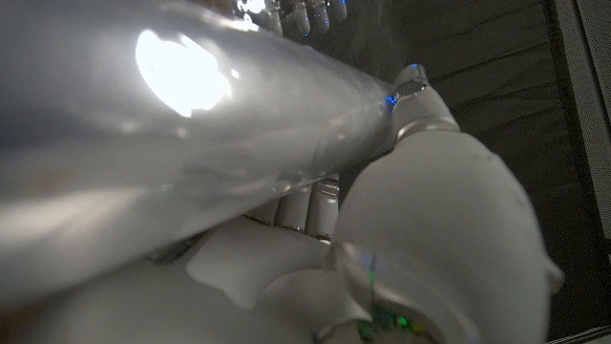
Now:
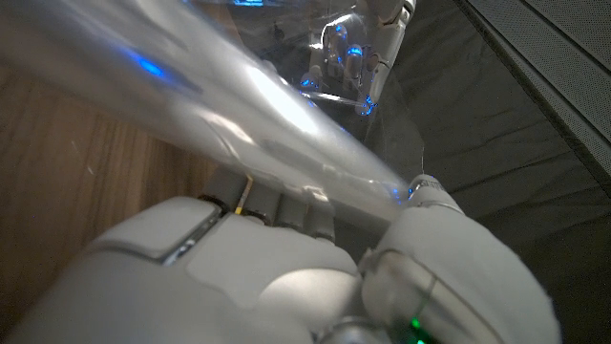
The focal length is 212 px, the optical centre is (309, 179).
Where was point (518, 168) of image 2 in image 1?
[494, 59]
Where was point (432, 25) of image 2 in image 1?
out of view
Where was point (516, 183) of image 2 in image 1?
[487, 76]
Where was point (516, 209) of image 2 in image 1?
[479, 102]
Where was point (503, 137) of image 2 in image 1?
[491, 21]
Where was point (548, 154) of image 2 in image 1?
[526, 44]
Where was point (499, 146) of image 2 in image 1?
[484, 33]
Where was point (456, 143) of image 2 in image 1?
[443, 27]
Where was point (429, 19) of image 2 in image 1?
out of view
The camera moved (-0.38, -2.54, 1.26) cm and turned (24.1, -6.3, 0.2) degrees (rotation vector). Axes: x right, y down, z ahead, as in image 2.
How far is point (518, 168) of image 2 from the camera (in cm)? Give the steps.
Match in image 1: (494, 59)
Lens distortion: small, but non-square pixels can throw off triangulation
Estimated depth ≈ 58.3 cm
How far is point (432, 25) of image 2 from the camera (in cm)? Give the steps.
Match in image 1: out of view, so can't triangulate
Estimated depth ≈ 81.5 cm
